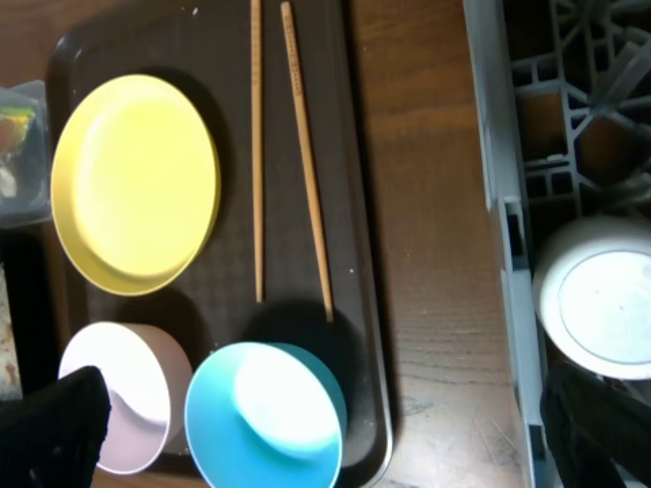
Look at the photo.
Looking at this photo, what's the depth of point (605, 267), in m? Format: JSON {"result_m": 0.170}
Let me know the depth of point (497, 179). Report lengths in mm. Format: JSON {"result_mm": 188}
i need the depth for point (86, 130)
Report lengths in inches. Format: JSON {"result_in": 15.2}
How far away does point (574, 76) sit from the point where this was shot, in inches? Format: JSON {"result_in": 9.9}
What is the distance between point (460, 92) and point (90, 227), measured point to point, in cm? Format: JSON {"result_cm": 33.7}
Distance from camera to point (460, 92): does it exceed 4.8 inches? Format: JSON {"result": true}
